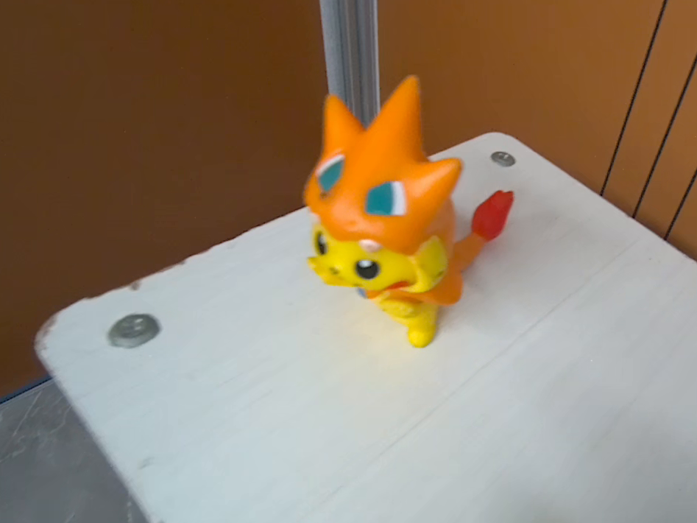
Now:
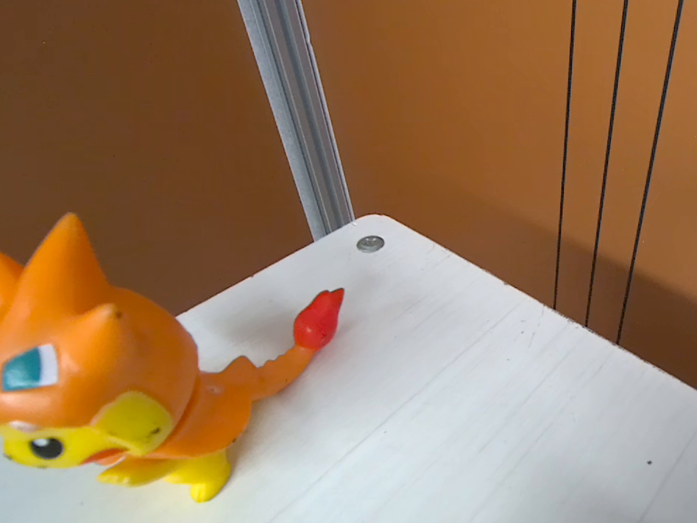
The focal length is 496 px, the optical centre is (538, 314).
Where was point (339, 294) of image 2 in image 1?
[509, 197]
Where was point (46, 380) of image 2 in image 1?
[396, 211]
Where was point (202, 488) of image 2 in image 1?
[418, 336]
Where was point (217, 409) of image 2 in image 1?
[453, 269]
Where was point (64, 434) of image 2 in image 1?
[387, 260]
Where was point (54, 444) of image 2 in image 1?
[373, 267]
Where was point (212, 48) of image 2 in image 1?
out of view
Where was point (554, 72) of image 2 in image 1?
[641, 31]
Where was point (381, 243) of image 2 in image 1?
[512, 160]
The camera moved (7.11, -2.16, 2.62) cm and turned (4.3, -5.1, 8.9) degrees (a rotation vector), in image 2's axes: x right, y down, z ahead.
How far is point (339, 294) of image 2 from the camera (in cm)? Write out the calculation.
Same point in image 1: (509, 197)
Lens distortion: small, but non-square pixels can throw off triangulation
Depth ≈ 17.2 cm
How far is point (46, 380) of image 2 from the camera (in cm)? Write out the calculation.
Same point in image 1: (396, 211)
Lens distortion: small
Without the rotation = (396, 211) rotated by (-4.3, 5.1, -8.9) degrees = (433, 270)
Parallax in x = 433 − 46 = 387 px
Pixels from centre = 433 − 538 = -105 px
Depth = (focal length × move right − pixels from centre × move ahead) ÷ parallax = (496 × 7.11 − (-105) × 2.62) ÷ 387 = (3526.56 − (-275.1)) ÷ 387 = 3801.66 ÷ 387 = 9.8 cm
